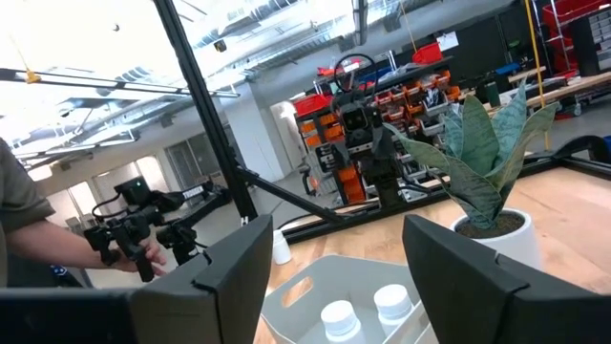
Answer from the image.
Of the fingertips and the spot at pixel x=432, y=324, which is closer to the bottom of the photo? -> the spot at pixel x=432, y=324
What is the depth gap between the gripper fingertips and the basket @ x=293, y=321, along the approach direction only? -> approx. 22.8 centimeters
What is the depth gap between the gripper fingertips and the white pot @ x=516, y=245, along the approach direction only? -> approx. 20.8 centimeters
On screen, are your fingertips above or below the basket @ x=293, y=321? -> above
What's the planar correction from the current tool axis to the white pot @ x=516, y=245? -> right by 23.5 centimeters and down by 14.8 centimeters
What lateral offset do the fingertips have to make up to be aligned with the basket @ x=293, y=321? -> left by 3.0 centimeters
